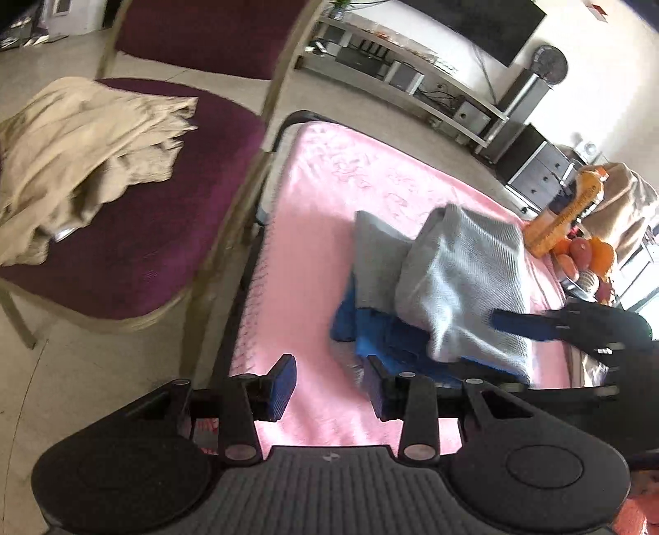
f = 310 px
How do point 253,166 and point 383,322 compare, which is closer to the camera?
point 383,322

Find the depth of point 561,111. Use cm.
176.3 centimetres

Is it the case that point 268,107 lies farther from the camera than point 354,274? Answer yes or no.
yes

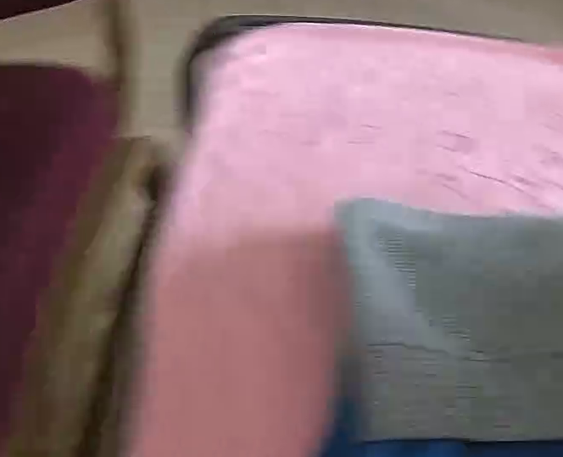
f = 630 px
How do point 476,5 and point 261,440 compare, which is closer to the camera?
point 261,440

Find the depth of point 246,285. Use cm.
32.9 centimetres

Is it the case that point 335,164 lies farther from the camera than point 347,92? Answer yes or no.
no

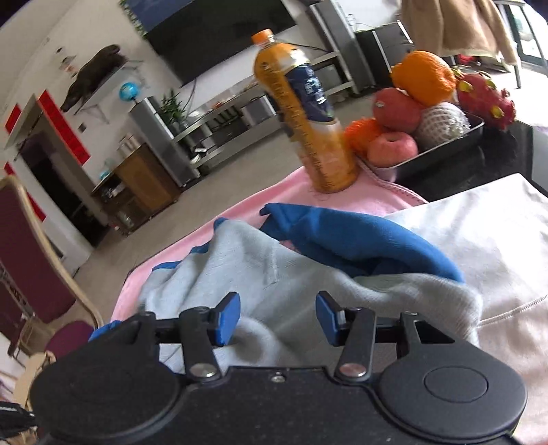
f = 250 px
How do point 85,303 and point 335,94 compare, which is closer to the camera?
point 85,303

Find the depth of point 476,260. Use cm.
16.2 centimetres

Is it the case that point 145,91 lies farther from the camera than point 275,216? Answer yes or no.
yes

